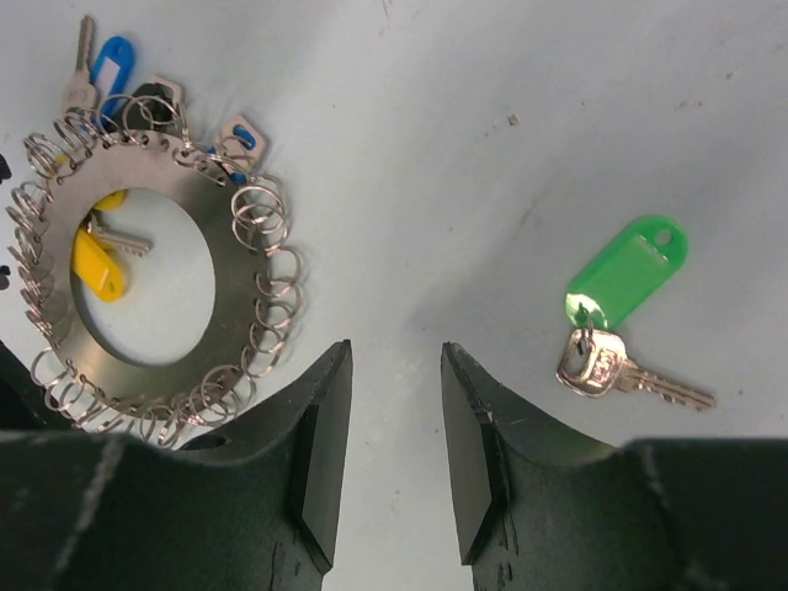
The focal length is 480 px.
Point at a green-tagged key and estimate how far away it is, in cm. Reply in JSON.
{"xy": [647, 253], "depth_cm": 16.8}
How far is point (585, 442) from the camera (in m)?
0.074
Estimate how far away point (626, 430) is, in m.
0.176
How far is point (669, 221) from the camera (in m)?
0.167
